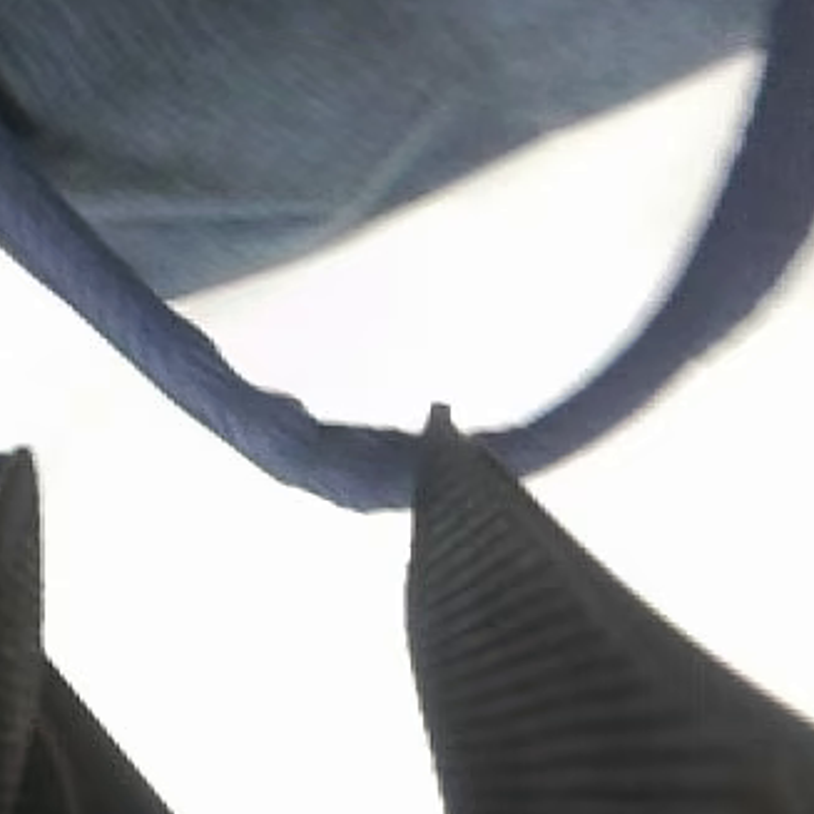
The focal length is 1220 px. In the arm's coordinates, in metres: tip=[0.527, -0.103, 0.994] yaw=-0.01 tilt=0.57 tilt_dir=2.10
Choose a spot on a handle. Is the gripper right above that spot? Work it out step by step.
Handle: pixel (252, 419)
Spot straight below the gripper: (346, 459)
Gap right in the image ≈ -0.011 m
Gap up in the image ≈ 0.006 m
Image right, in the arm's axes = (cos(yaw), sin(yaw)) = (cos(-0.01), sin(-0.01)) = (1.000, -0.010)
Image up, in the arm's axes = (-sin(yaw), cos(yaw)) = (0.010, 1.000)
Move = gap right × image right + gap up × image up = -0.011 × (1.000, -0.010) + 0.006 × (0.010, 1.000) = (-0.011, 0.006) m
New position = tip + move = (0.527, -0.103) + (-0.011, 0.006) = (0.516, -0.097) m
Distance to move = √((-0.011)² + 0.006²) = 0.013 m
Lined up (within 0.02 m)? 0.013 < 0.02, so yes
